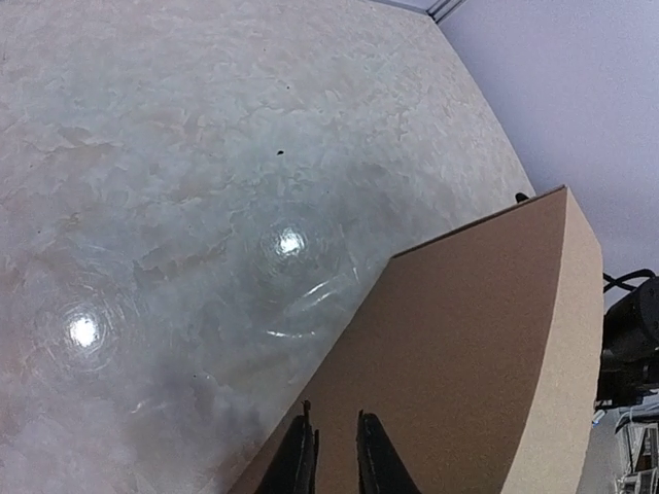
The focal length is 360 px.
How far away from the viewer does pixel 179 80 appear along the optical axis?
28.3 cm

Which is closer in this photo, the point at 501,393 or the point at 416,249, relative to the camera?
the point at 501,393

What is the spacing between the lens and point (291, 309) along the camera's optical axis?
0.911 feet

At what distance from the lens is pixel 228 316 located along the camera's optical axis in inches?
9.82

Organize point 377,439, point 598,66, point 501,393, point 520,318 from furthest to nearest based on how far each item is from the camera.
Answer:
1. point 598,66
2. point 520,318
3. point 501,393
4. point 377,439

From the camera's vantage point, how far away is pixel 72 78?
22.7cm

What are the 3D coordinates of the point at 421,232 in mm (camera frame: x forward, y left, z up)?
(385, -98, 17)

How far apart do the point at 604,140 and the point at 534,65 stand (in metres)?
0.200

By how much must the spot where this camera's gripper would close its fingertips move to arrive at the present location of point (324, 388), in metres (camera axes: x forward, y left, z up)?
(0.145, 0.005, -0.047)

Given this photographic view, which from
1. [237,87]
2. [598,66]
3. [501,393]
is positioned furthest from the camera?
[598,66]

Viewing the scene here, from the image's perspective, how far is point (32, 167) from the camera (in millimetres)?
197

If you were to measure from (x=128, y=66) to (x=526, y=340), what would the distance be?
13.93 inches

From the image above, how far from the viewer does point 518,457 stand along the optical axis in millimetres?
104

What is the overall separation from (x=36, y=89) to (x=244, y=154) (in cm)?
19.5

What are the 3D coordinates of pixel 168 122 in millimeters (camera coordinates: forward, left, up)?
(266, 133, 102)

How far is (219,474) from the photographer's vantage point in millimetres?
208

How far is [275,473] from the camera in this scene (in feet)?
0.211

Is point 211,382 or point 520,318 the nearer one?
point 520,318

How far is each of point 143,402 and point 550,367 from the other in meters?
0.231

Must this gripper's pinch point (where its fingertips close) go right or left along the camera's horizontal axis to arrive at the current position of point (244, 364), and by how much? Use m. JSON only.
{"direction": "left", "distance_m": 0.062}

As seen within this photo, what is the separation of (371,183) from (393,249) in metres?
0.071

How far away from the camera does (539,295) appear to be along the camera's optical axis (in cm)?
16.1

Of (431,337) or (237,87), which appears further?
(237,87)

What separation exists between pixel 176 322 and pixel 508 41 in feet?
2.476

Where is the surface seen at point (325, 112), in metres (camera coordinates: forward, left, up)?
(0.364, 0.005, 0.142)

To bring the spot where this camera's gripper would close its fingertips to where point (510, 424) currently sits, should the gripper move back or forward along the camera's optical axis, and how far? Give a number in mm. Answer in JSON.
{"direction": "forward", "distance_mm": 23}

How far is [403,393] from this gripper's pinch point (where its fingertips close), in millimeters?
95
